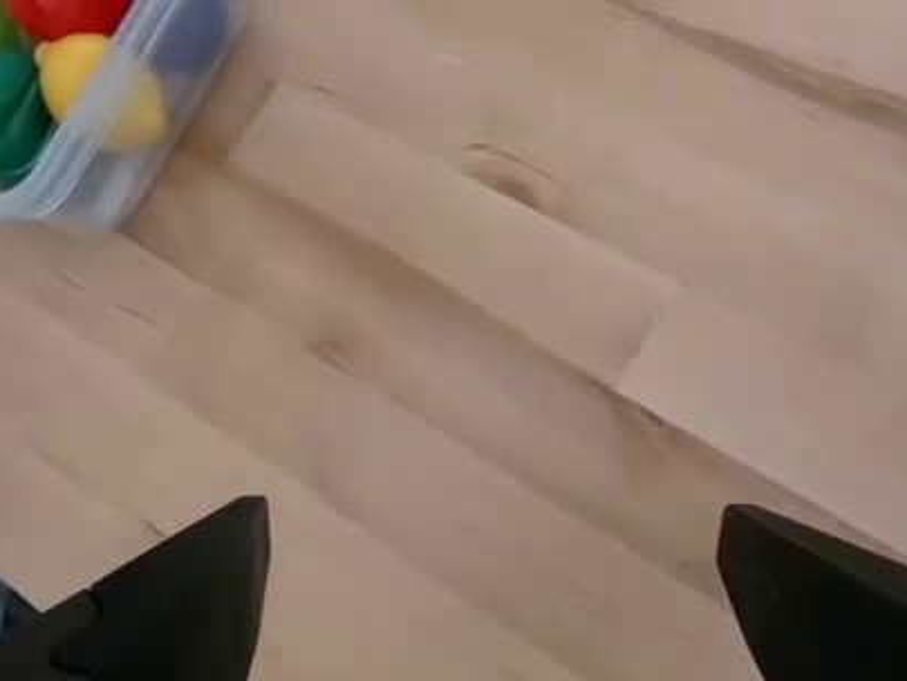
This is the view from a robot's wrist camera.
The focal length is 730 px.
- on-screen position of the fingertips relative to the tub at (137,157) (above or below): Below
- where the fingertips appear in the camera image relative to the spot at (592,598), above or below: Above
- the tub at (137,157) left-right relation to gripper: Left
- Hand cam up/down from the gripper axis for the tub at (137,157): Up
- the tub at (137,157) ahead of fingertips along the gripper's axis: 21.6 centimeters
